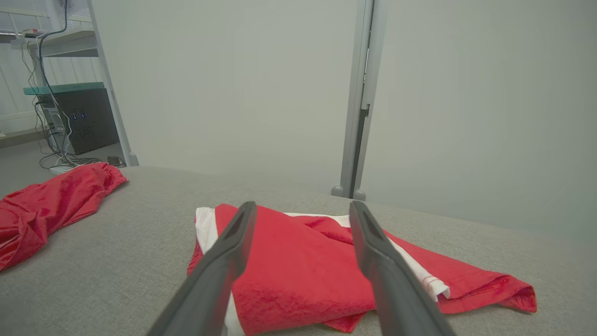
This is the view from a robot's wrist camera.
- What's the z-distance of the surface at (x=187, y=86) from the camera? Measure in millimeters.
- The depth is 804 mm.
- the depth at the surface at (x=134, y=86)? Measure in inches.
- It's 34.8 in away.
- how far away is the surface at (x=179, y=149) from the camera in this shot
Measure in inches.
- Approximately 36.8 in.
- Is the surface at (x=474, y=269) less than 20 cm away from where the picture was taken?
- no
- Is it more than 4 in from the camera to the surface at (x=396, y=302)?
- no
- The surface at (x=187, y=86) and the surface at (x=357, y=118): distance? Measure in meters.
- ~0.599 m
